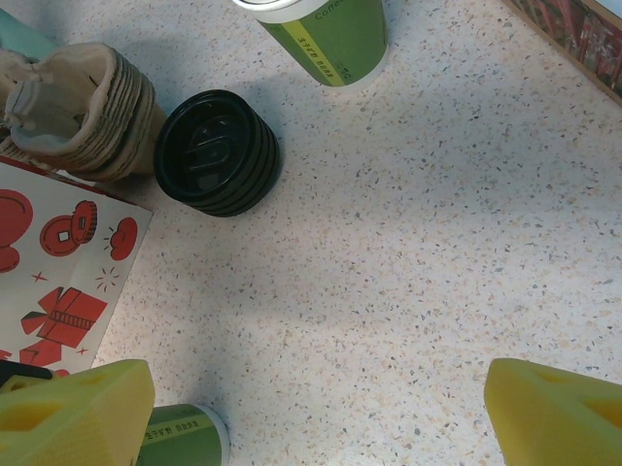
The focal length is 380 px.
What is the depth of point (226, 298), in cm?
30.8
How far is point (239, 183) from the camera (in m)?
0.266
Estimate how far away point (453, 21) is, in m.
0.274
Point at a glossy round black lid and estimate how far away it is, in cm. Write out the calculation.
Pixel: (208, 140)
Edges: (170, 196), (237, 97)
Size in the image = sqrt((237 - 170)^2 + (196 - 97)^2) = 120 px
True size ≈ 8.8 cm
Distance from the camera = focal length * true size / size in the image = 380 * 8.8 / 120 = 27.9 cm
